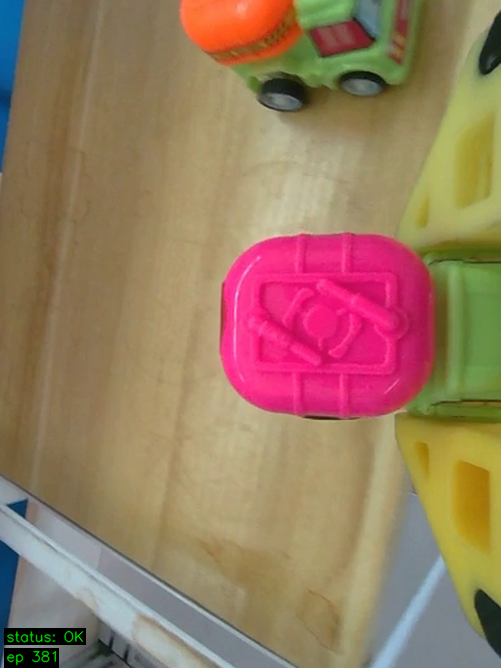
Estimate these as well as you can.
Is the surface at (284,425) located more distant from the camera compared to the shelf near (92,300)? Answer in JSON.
{"value": false}
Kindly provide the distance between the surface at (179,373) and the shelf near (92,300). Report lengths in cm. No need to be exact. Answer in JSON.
{"value_cm": 5}
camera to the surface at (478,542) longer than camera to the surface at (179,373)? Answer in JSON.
{"value": false}
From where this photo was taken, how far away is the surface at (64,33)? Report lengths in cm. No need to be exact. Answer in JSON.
{"value_cm": 20}
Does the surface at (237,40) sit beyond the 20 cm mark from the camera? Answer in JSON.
{"value": false}
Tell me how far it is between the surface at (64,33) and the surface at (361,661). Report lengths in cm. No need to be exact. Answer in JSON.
{"value_cm": 24}
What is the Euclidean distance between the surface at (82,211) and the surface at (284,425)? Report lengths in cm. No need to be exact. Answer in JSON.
{"value_cm": 11}
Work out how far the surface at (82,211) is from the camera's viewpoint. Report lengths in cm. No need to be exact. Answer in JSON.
{"value_cm": 19}
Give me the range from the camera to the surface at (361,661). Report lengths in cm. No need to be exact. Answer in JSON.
{"value_cm": 13}
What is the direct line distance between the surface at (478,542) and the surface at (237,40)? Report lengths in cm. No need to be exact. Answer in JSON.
{"value_cm": 11}
